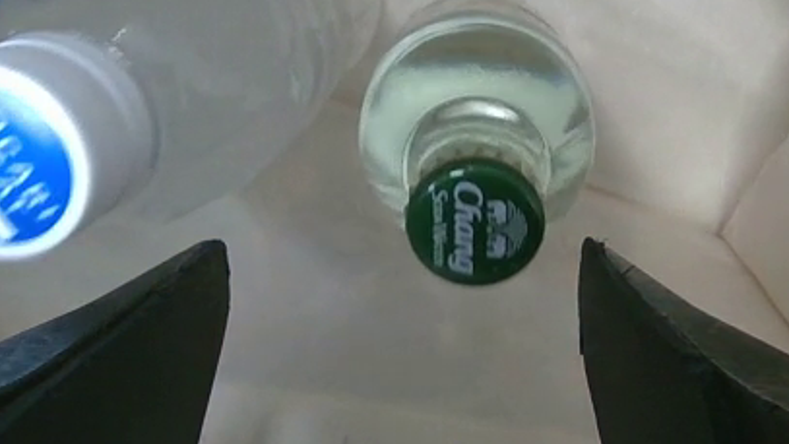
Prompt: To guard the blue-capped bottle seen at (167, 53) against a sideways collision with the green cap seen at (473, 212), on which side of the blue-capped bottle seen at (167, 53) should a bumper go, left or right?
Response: right

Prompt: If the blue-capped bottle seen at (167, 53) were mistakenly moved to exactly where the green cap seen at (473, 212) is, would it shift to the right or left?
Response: right

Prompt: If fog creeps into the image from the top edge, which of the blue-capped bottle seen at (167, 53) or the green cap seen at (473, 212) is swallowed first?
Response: the blue-capped bottle

